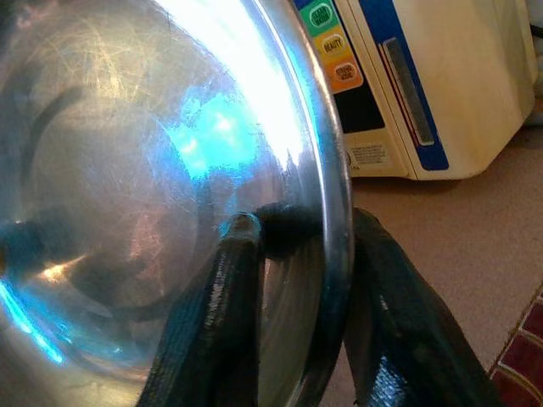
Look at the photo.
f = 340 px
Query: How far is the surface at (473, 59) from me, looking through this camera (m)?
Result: 0.191m
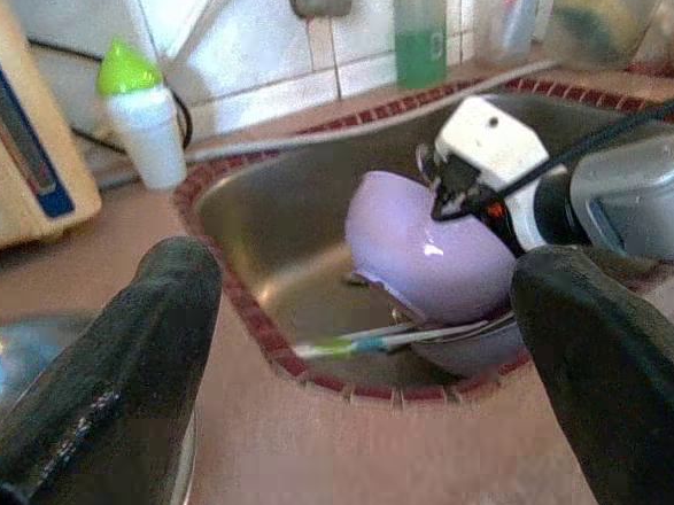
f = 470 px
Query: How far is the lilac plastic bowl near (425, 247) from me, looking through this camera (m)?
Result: 0.282m
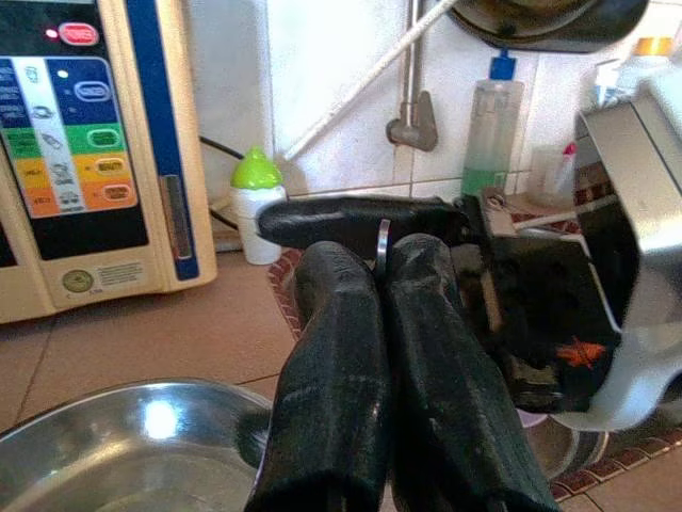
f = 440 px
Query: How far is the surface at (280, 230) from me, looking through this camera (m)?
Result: 0.154m
